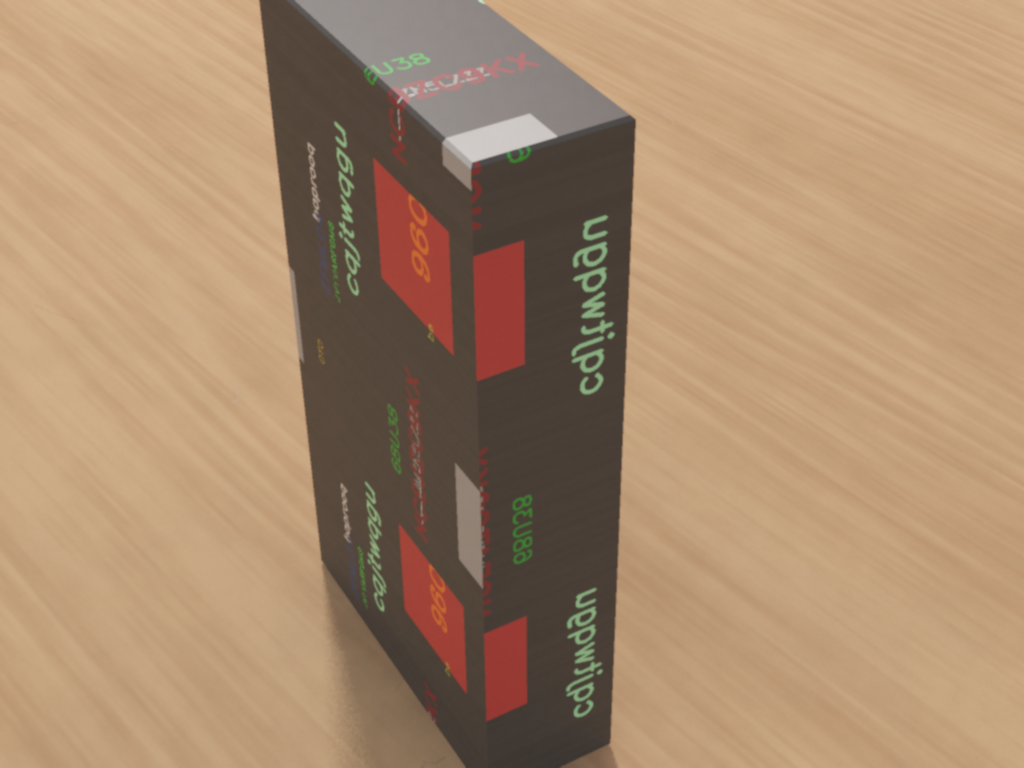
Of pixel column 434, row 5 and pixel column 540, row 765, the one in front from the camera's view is pixel column 434, row 5.
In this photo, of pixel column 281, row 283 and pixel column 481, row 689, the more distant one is pixel column 281, row 283.
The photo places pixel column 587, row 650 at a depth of 393 millimetres.
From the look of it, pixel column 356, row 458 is 411 millimetres from the camera.
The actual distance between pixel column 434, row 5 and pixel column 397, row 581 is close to 145 millimetres.
